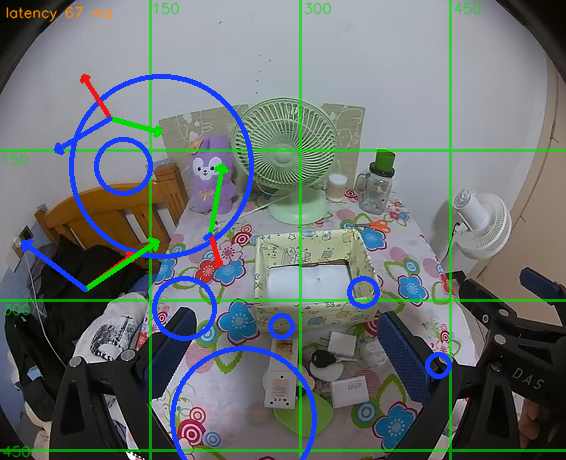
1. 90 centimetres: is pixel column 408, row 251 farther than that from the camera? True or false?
false
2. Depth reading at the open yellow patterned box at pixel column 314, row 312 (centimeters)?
It's roughly 31.1 centimetres from the lens.
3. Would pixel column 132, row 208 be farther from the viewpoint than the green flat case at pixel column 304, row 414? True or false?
true
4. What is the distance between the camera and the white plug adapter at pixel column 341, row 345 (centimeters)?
The depth is 32.7 centimetres.
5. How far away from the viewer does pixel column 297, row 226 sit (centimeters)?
I'd say 56.8 centimetres.
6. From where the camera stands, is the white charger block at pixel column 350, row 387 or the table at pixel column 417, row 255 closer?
Closer: the white charger block
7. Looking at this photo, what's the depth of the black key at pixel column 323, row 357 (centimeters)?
Depth: 31.3 centimetres.
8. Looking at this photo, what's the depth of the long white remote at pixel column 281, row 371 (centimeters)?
29.3 centimetres.
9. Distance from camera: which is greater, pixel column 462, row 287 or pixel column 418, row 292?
Pixel column 418, row 292.
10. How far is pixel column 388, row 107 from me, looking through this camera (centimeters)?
Looks like 49.1 centimetres.
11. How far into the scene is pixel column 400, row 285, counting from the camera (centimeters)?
42.9 centimetres, roughly.
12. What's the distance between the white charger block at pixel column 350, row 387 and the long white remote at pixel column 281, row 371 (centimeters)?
It comes to 11.1 centimetres.
